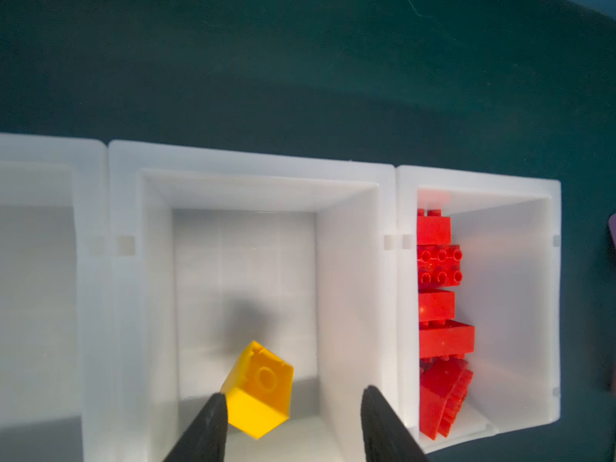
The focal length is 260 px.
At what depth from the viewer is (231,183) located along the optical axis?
11.2 cm

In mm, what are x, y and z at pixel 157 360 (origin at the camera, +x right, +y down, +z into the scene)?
(-67, 53, 105)

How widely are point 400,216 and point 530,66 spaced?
0.28 metres

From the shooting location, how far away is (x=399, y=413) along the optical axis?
123mm

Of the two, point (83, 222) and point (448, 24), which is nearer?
point (83, 222)

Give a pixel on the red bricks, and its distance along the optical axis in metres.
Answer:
(442, 316), 0.196 metres

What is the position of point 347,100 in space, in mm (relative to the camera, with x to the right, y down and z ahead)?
(29, -95, 215)

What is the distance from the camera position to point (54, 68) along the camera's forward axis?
148 millimetres

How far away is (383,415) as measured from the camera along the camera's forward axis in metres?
0.08

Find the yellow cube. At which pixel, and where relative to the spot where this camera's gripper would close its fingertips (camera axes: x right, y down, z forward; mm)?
(260,390), offset (-14, 9, 21)

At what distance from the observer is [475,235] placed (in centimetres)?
20.5

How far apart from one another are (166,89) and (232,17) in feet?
0.22

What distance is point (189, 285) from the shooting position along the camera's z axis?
0.529 ft

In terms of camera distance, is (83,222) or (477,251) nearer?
(83,222)

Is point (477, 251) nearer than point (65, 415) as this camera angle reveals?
No

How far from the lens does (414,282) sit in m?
0.13

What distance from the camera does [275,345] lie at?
0.591 ft

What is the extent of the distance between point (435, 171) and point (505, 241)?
8.9 centimetres

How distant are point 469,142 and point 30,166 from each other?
303mm
